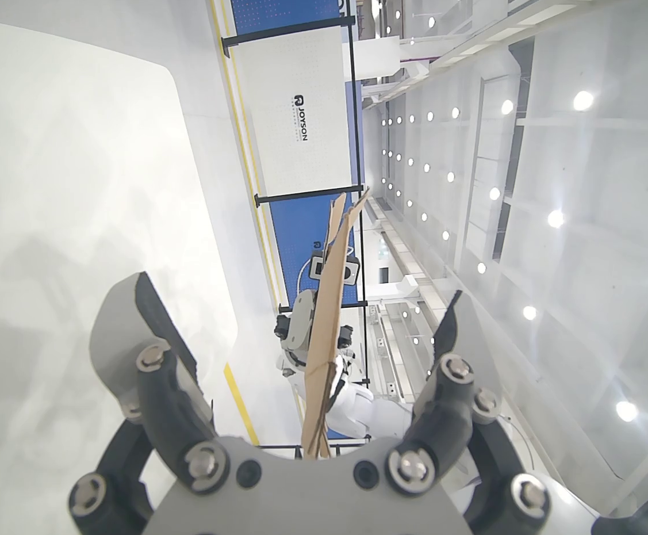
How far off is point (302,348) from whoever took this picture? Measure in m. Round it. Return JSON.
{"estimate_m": 0.31}
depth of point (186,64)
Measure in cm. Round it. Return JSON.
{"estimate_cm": 176}
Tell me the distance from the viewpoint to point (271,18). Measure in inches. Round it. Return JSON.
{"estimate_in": 94}
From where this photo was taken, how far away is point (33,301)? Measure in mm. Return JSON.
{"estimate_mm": 218}
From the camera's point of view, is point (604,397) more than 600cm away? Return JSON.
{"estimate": false}
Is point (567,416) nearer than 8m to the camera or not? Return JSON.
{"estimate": true}
